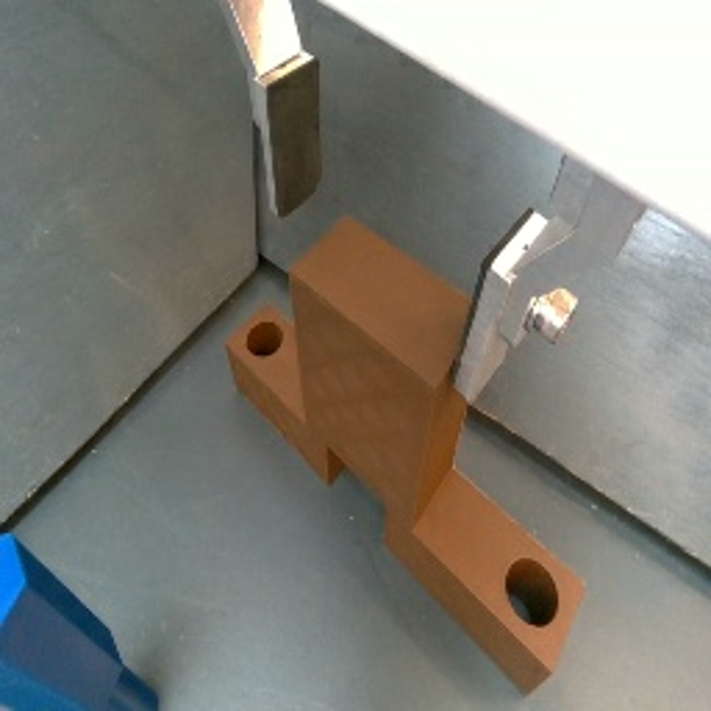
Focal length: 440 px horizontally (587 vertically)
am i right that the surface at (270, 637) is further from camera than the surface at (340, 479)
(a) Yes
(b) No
(b) No
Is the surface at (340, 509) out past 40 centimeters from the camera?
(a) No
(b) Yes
(a) No
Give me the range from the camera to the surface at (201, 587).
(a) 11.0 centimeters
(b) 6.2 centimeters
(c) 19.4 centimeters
(c) 19.4 centimeters
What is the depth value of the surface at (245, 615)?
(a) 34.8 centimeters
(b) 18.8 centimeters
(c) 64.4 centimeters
(b) 18.8 centimeters
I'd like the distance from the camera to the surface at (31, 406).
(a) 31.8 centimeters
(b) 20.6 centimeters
(b) 20.6 centimeters
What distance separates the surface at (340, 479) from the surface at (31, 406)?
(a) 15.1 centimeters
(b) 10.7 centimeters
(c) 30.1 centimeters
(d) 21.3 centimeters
(a) 15.1 centimeters
